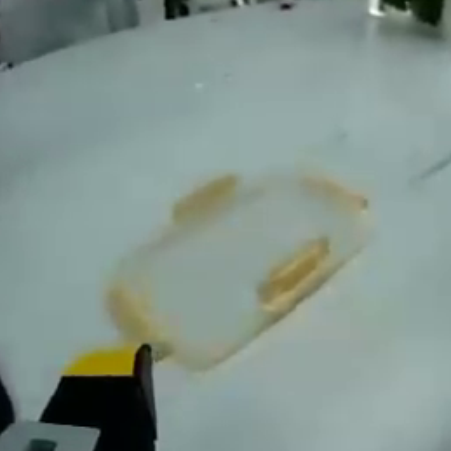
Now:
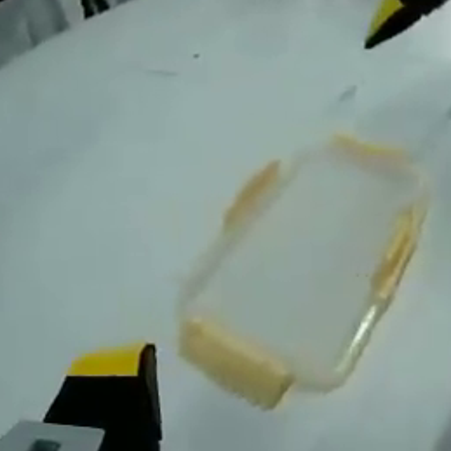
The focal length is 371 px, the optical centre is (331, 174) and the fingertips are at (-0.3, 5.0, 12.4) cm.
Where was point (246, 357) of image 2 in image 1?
[147, 326]
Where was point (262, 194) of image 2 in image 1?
[220, 200]
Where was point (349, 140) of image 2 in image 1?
[320, 174]
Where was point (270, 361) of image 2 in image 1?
[162, 334]
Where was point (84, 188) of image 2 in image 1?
[96, 165]
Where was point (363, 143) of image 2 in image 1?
[330, 180]
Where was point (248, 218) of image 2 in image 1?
[199, 218]
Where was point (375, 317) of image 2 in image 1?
[263, 324]
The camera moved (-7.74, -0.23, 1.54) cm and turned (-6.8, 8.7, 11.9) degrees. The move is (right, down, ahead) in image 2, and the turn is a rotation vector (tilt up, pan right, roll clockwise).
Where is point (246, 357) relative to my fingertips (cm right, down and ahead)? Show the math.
Match in image 1: (147, 326)
Lens distortion: too large to triangulate
Estimated depth ≈ 16.6 cm
Right of the camera ≈ -4.3 cm
Down from the camera ≈ 9.2 cm
Offset = (right, down, depth) - fingertips = (-4.3, 9.2, 16.6) - (-0.3, 5.0, 12.4) = (-4.0, 4.2, 4.2) cm
Between the fingers? no
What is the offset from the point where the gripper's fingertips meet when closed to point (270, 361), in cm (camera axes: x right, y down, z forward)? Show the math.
Match in image 1: (162, 334)
Lens distortion: too large to triangulate
Estimated depth ≈ 16.3 cm
Right of the camera ≈ -3.0 cm
Down from the camera ≈ 9.2 cm
Offset = (right, down, depth) - fingertips = (-3.0, 9.2, 16.3) - (-0.3, 5.0, 12.4) = (-2.7, 4.2, 3.9) cm
Between the fingers? no
